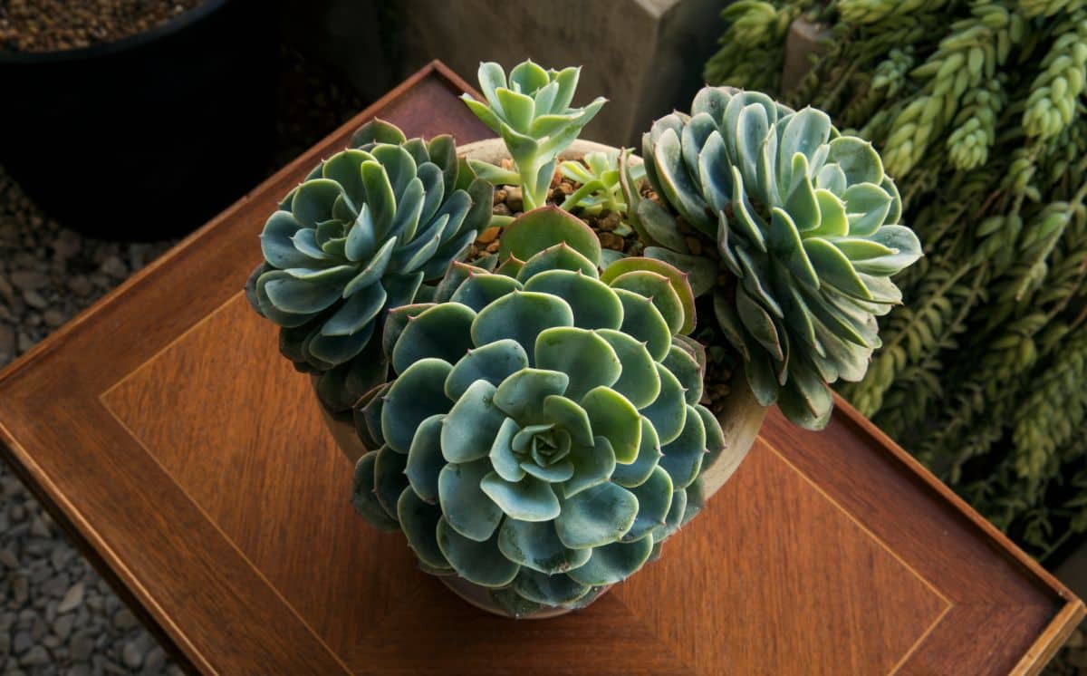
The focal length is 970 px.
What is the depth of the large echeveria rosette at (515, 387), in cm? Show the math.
Endpoints: (541, 206), (541, 618)
Physical span ~ 19.5 cm
Span in the image = 618 - 206 = 412 px
Distance from the camera = focal length * physical span / span in the image = 970 * 19.5 / 412 = 45.9 cm
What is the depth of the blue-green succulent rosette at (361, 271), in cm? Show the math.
Endpoints: (450, 136), (297, 370)
Physical span ~ 15.5 cm
Span in the image = sqrt((450 - 297)**2 + (370 - 136)**2) = 280 px
Distance from the camera = focal length * physical span / span in the image = 970 * 15.5 / 280 = 53.7 cm
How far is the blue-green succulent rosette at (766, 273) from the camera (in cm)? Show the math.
Endpoints: (658, 118), (859, 381)
Physical span ~ 18.0 cm
Span in the image = sqrt((859 - 658)**2 + (381 - 118)**2) = 331 px
Distance from the camera = focal length * physical span / span in the image = 970 * 18.0 / 331 = 52.7 cm
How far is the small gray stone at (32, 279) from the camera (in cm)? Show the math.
Endpoints: (6, 279), (52, 279)
Physical span ~ 7.4 cm
Span in the image = 52 - 6 = 46 px
Distance from the camera = focal length * physical span / span in the image = 970 * 7.4 / 46 = 156.0 cm
